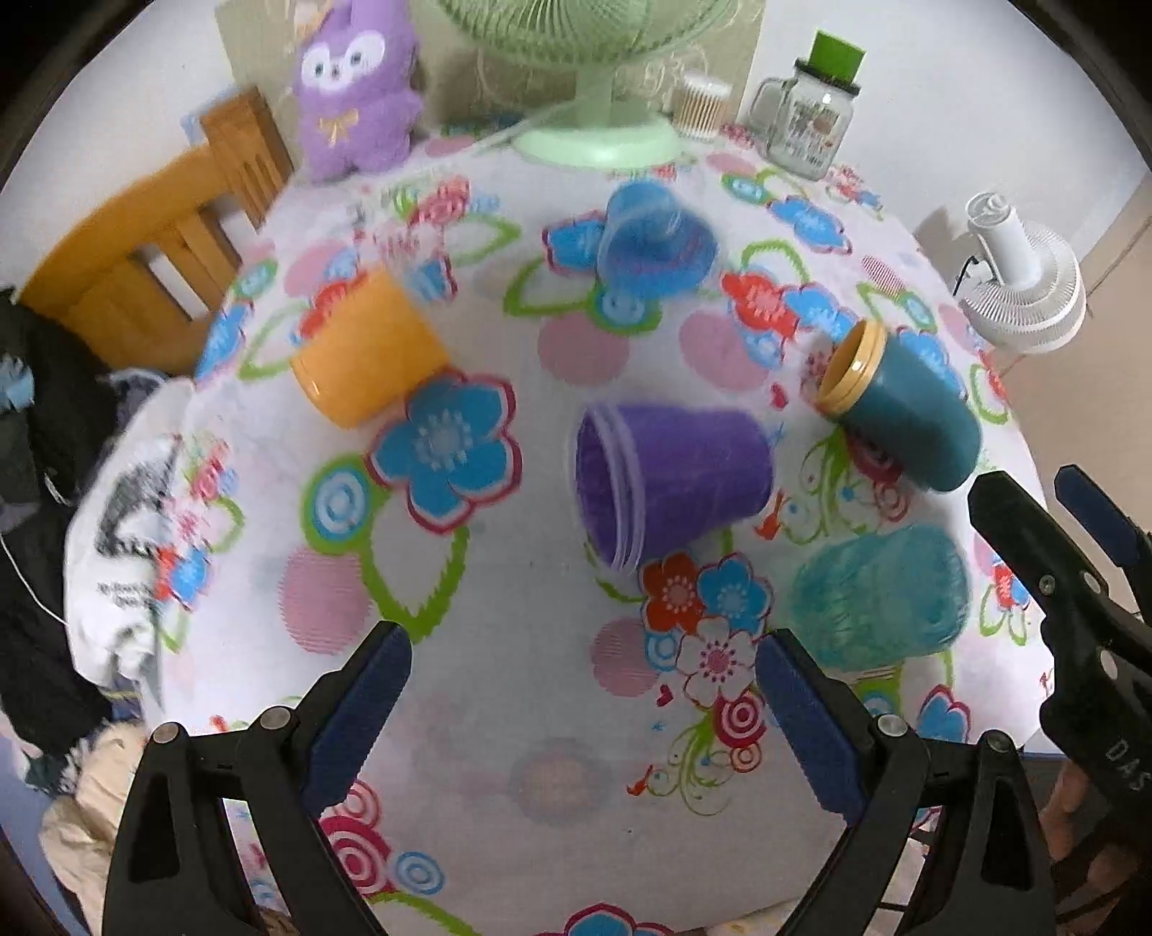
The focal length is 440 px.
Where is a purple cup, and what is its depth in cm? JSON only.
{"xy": [662, 476], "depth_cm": 15.4}
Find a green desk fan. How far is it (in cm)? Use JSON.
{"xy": [602, 137], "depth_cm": 31.1}
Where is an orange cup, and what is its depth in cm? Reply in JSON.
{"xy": [378, 349], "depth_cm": 18.7}
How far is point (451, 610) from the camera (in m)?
0.20
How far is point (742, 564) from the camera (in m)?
0.21
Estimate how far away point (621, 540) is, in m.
0.16
